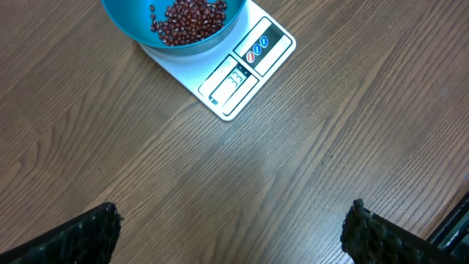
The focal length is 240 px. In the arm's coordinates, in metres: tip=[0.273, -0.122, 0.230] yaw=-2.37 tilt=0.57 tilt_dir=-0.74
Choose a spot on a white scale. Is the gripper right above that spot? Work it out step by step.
White scale: pixel (223, 74)
Where the gripper would land: (241, 177)
Error right in the image ≈ -0.024 m
Error up in the image ≈ 0.139 m
Image right, in the arm's axes = (cos(yaw), sin(yaw)) = (cos(-2.37), sin(-2.37)) = (-0.717, -0.697)
Image up, in the arm's axes = (-sin(yaw), cos(yaw)) = (0.697, -0.717)
Move = error right × image right + error up × image up = -0.024 × (-0.717, -0.697) + 0.139 × (0.697, -0.717) = (0.114, -0.083) m
New position = tip + move = (0.273, -0.122) + (0.114, -0.083) = (0.387, -0.205) m
Distance to move = √(0.114² + (-0.083)²) = 0.141 m
Lined up (within 0.02 m)? 0.141 ≥ 0.02, so no
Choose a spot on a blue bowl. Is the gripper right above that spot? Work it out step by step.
Blue bowl: pixel (129, 12)
Where the gripper would land: (241, 177)
Error right in the image ≈ -0.138 m
Error up in the image ≈ 0.202 m
Image right, in the arm's axes = (cos(yaw), sin(yaw)) = (cos(-2.37), sin(-2.37)) = (-0.717, -0.697)
Image up, in the arm's axes = (-sin(yaw), cos(yaw)) = (0.697, -0.717)
Move = error right × image right + error up × image up = -0.138 × (-0.717, -0.697) + 0.202 × (0.697, -0.717) = (0.240, -0.049) m
New position = tip + move = (0.273, -0.122) + (0.240, -0.049) = (0.513, -0.171) m
Distance to move = √(0.240² + (-0.049)²) = 0.245 m
Lined up (within 0.02 m)? 0.245 ≥ 0.02, so no
